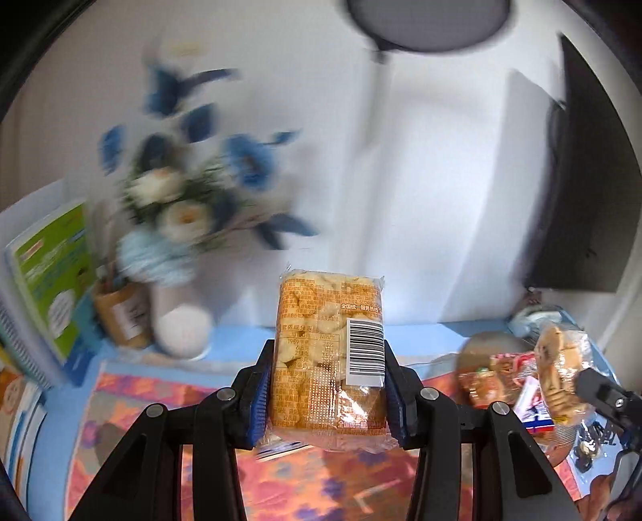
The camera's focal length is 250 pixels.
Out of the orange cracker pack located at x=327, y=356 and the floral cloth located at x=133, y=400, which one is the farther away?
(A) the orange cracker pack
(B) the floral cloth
B
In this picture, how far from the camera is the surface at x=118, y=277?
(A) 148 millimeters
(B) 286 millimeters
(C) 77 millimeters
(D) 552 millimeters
B
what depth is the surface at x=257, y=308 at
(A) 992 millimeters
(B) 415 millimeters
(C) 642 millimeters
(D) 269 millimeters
B
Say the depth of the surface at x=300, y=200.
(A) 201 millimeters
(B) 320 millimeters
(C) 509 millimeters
B
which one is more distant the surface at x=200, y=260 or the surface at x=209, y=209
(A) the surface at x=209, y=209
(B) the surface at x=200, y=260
B
